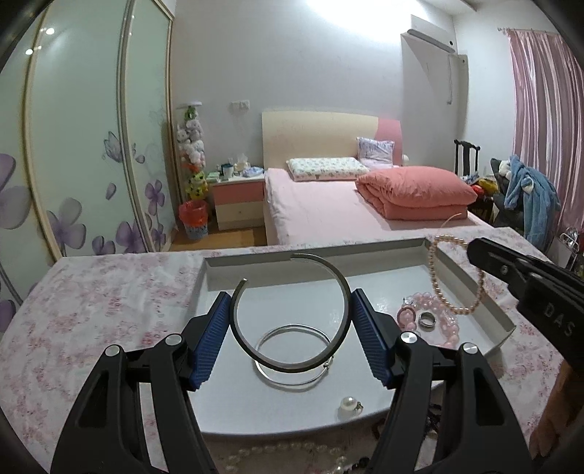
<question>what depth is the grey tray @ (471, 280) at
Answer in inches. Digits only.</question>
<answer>9</answer>
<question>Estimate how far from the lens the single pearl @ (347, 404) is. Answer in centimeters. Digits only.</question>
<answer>13</answer>
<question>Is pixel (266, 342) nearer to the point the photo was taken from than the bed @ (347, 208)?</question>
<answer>yes</answer>
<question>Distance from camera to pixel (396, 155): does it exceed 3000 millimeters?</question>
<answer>no</answer>
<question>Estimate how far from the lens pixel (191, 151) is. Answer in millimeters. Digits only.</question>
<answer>1745</answer>
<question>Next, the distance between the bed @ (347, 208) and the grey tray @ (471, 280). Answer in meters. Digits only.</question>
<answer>1.13</answer>
